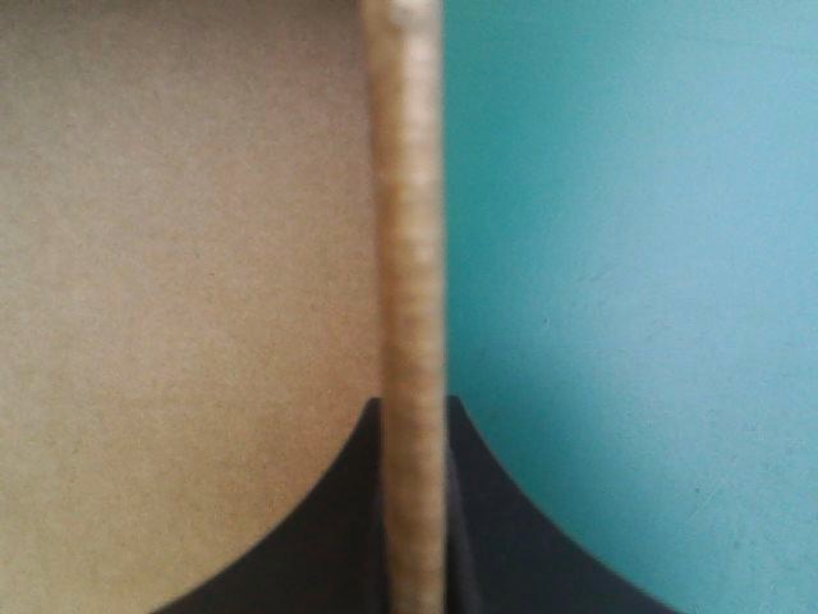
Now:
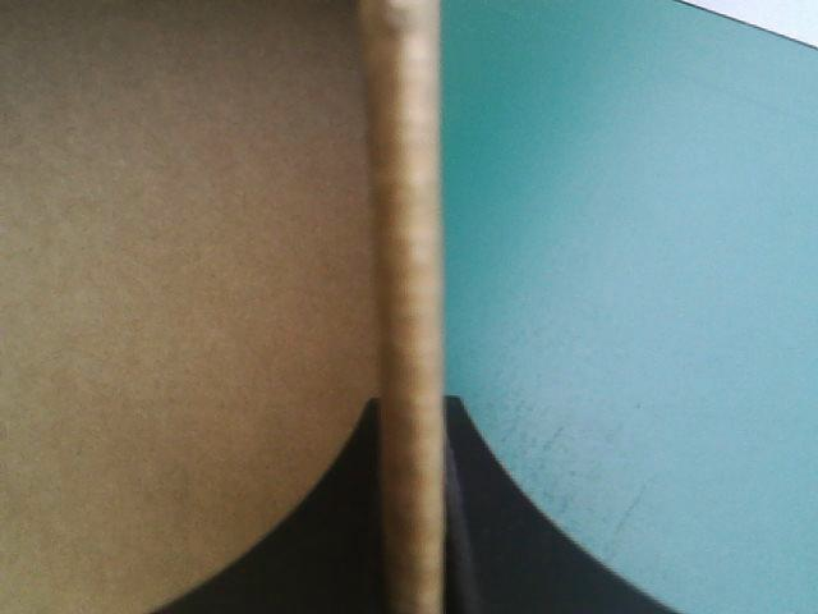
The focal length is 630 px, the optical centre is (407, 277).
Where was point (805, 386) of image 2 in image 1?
[685, 277]
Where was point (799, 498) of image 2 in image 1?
[689, 376]
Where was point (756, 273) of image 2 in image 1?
[631, 186]
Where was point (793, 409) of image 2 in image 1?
[675, 300]
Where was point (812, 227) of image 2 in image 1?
[678, 132]
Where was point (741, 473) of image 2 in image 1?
[635, 365]
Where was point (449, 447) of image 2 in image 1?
on the gripper
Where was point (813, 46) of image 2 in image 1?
out of view
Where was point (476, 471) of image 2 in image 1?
on the gripper
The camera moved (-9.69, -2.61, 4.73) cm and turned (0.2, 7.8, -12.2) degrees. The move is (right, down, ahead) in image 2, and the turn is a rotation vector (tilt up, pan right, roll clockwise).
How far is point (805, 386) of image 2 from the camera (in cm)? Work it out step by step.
Same point in image 1: (685, 277)
Lens distortion: small
Without the rotation = (685, 277) rotated by (-0.2, -7.8, 12.2) degrees = (582, 326)
Disparity in x = 582 - 805 = -223 px
Pixels from centre = 582 - 407 = 175 px
Depth = (focal length · move right - pixels from centre · move ahead) / disparity = (630 · (-9.69) - 175 · 4.73) / (-223) = (-6104.7 - 827.75) / (-223) = -6932.45 / (-223) = 31.1 cm
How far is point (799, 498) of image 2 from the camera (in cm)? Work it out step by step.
Same point in image 1: (689, 376)
Lens distortion: small
Without the rotation = (689, 376) rotated by (-0.2, -7.8, 12.2) degrees = (566, 419)
Disparity in x = 566 - 799 = -233 px
Pixels from centre = 566 - 407 = 159 px
Depth = (focal length · move right - pixels from centre · move ahead) / disparity = (630 · (-9.69) - 159 · 4.73) / (-233) = (-6104.7 - 752.07) / (-233) = -6856.77 / (-233) = 29.4 cm
